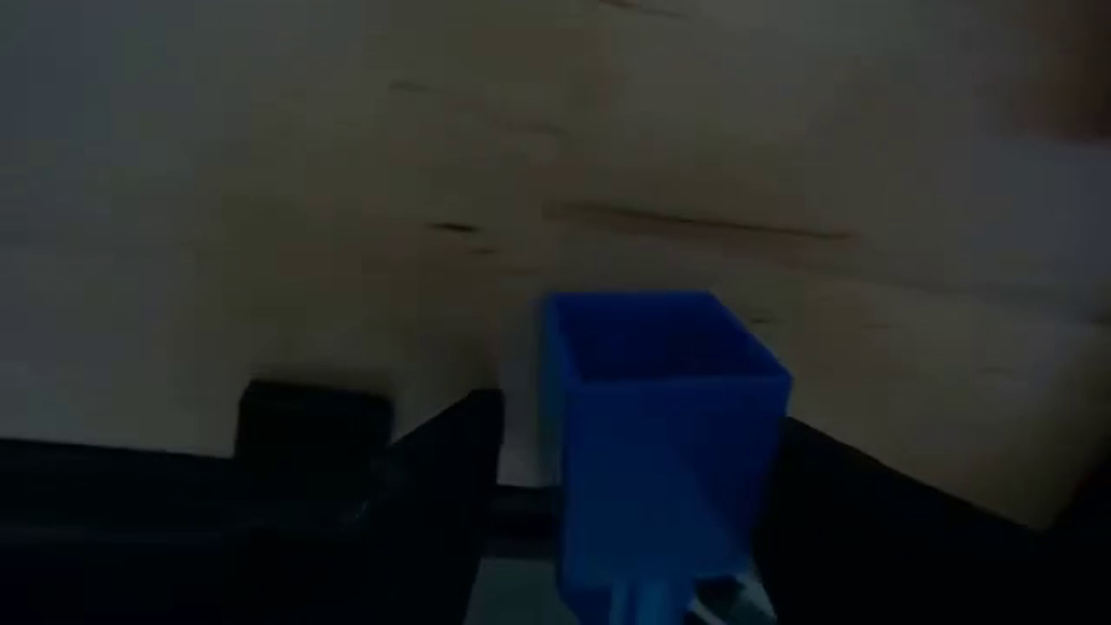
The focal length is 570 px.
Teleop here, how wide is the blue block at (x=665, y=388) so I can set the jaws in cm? About 3 centimeters.
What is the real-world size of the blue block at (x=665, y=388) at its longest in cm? About 5 centimeters.
